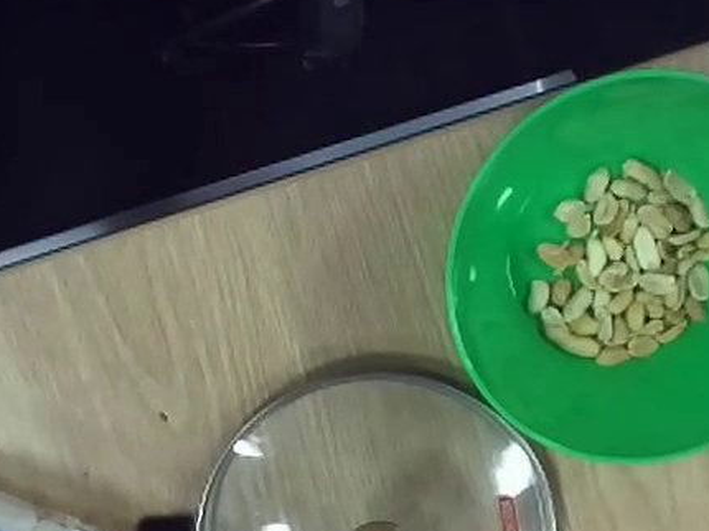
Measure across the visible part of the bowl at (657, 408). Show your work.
Real size ~ 15.7 cm
Opposite edges: (643, 71), (643, 462)
Size in the image = 462 - 71 = 391 px
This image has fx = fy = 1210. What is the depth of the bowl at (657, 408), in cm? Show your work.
Depth = focal length * real size / size in the image = 1210 * 15.7 / 391 = 48.6 cm
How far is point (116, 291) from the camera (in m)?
0.556
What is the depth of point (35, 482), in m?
0.579
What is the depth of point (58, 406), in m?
0.570
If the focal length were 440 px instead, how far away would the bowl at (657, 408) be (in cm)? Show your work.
Depth = focal length * real size / size in the image = 440 * 15.7 / 391 = 17.7 cm
